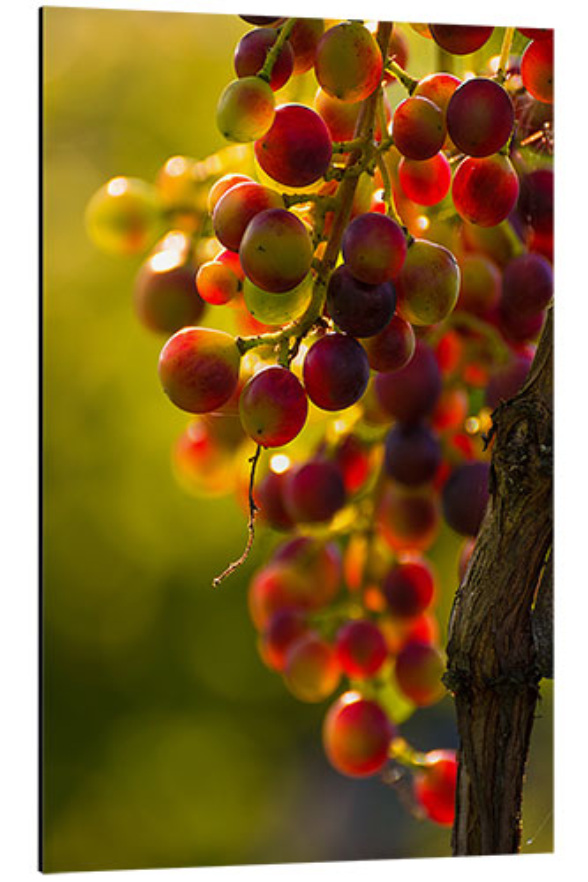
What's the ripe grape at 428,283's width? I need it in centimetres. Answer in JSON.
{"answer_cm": 1.6}
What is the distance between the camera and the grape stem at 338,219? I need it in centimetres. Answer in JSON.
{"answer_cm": 38.0}
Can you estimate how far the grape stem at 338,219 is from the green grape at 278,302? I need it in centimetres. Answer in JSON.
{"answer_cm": 2.2}
